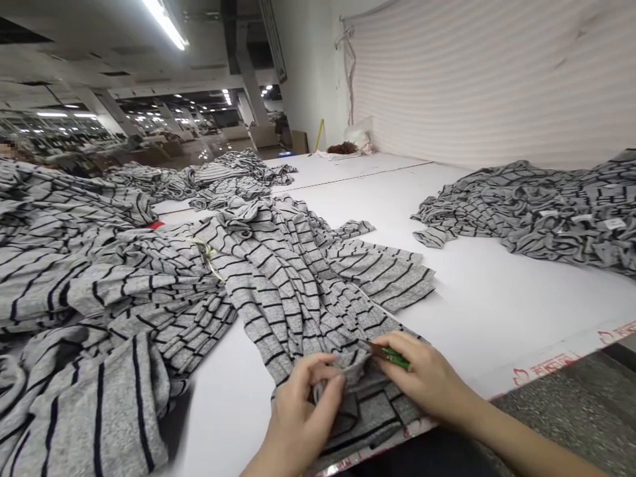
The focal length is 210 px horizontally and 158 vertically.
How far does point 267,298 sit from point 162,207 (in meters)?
1.26

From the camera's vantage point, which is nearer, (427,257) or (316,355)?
(316,355)

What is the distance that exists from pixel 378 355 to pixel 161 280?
0.41 meters

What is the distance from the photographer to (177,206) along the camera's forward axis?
1227mm

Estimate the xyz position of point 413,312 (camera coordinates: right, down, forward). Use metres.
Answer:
(0.199, 0.204, 0.423)

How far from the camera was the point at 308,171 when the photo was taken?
1503 mm

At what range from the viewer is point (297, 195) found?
110.5 cm

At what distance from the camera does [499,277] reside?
0.48 meters

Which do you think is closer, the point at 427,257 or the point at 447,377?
the point at 447,377

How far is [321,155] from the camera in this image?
6.138ft

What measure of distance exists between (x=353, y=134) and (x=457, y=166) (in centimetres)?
104.9

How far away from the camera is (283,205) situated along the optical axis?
55.5cm

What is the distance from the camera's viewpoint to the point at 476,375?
31.9 centimetres

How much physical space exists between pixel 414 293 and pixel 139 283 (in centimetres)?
53.5

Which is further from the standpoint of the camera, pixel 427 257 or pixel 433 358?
pixel 427 257

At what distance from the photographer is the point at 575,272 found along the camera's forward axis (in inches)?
18.62

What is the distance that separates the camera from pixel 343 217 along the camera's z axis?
32.66 inches

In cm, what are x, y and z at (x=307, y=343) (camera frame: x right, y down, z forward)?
(-1.7, 22.1, 32.8)

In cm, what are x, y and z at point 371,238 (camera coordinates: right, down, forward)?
(17.5, 0.1, 66.3)

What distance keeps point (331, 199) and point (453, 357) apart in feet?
2.88

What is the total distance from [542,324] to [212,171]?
1606 mm
